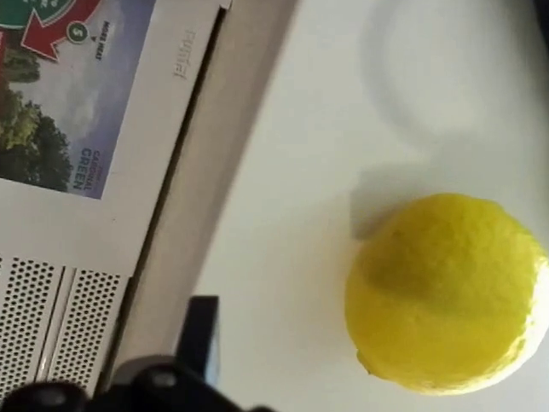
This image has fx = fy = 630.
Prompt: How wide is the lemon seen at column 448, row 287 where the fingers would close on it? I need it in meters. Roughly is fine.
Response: That'd be about 0.07 meters.

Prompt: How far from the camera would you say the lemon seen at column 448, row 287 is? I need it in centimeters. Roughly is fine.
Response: It's roughly 20 centimeters from the lens.

